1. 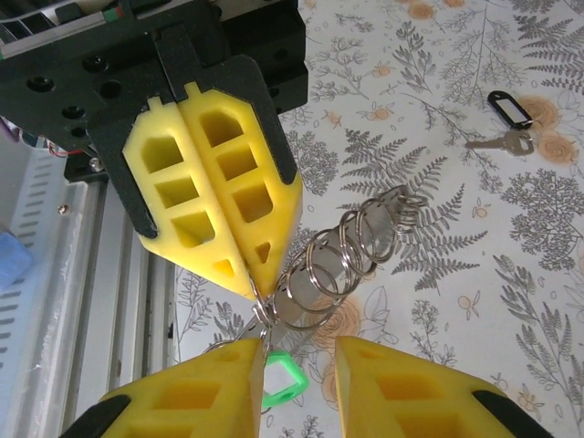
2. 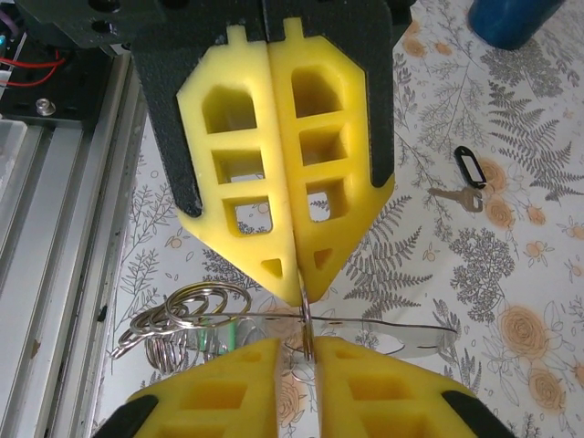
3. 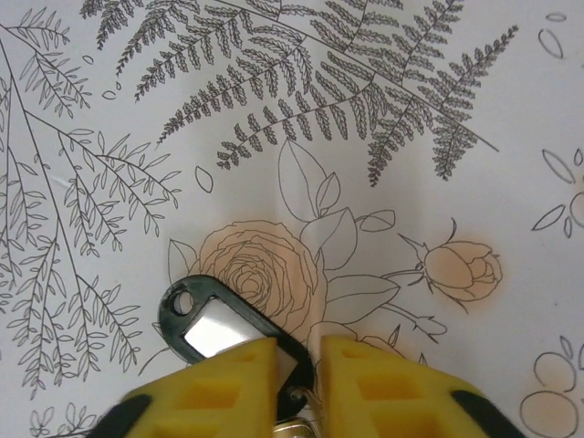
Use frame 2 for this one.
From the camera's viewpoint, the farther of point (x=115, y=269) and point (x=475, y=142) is point (x=475, y=142).
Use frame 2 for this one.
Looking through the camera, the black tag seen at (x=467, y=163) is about thirty-four centimetres away.
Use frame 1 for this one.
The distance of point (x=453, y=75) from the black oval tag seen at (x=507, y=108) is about six centimetres.
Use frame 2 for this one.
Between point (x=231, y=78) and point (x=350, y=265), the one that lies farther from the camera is point (x=350, y=265).
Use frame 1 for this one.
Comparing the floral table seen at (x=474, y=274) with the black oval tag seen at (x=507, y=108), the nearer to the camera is the floral table.
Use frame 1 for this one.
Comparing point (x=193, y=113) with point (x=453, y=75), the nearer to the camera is point (x=193, y=113).
